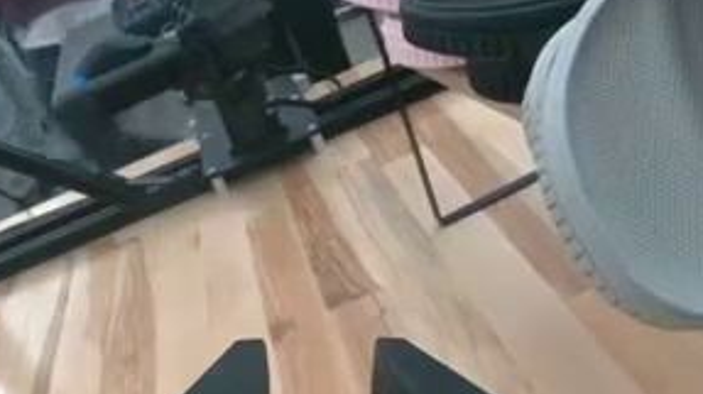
Query: Which is nearer to the camera, would you say: pixel [241, 52] or pixel [145, 67]?
Result: pixel [241, 52]
Query: Pixel [586, 326] or pixel [209, 167], farther from camera?
Result: pixel [209, 167]
Query: Tell me which of pixel [192, 28] and pixel [650, 245] is more distant from the lens.
Result: pixel [192, 28]
